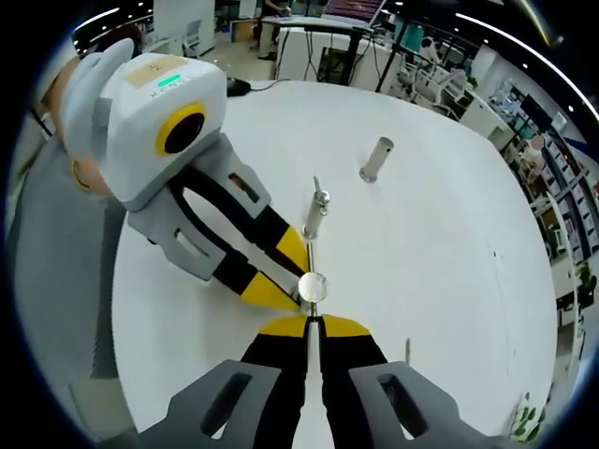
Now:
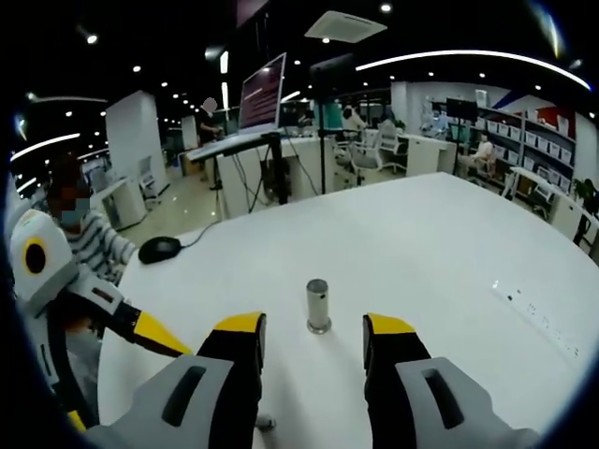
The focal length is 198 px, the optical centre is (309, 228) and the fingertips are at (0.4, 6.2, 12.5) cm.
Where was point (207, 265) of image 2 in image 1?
[278, 107]
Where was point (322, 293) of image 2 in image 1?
[389, 147]
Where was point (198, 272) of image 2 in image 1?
[269, 110]
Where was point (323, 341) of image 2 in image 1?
[369, 189]
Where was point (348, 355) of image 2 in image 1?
[385, 208]
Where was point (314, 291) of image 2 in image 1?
[384, 143]
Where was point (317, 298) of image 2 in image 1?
[384, 150]
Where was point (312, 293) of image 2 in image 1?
[382, 144]
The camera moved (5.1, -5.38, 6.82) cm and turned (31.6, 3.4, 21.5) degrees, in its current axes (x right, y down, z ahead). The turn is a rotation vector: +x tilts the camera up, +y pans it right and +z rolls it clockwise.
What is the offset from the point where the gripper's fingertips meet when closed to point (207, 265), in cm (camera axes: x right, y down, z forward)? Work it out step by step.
Same point in image 1: (278, 107)
Lens distortion: significant, but it mostly cancels in the depth
Without the rotation = (278, 107) rotated by (-31.6, -3.4, -21.5) degrees = (253, 244)
Shift in x = 253 - 207 = 46 px
Pixels from centre = 253 - 309 = -56 px
Depth = (focal length * move right - pixels from centre * move ahead) / shift = (198 * 5.1 - (-56) * 6.82) / 46 = (1009.8 - (-381.92)) / 46 = 1391.72 / 46 = 30.3 cm
Right of the camera ≈ -17.5 cm
Down from the camera ≈ 6.3 cm
From the fingertips = (right, down, depth) - fingertips = (-17.5, 6.3, 30.3) - (0.4, 6.2, 12.5) = (-17.9, 0.1, 17.8) cm
If I closed now, would that point be between the fingertips? no
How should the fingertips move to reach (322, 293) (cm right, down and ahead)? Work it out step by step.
Same point in image 1: (389, 147)
Lens distortion: too large to triangulate
Estimated depth ≈ 16.1 cm
Right of the camera ≈ 1.1 cm
Down from the camera ≈ 5.5 cm
From the fingertips = (right, down, depth) - fingertips = (1.1, 5.5, 16.1) - (0.4, 6.2, 12.5) = (0.7, -0.7, 3.6) cm
If I closed now, would that point be between the fingertips? no
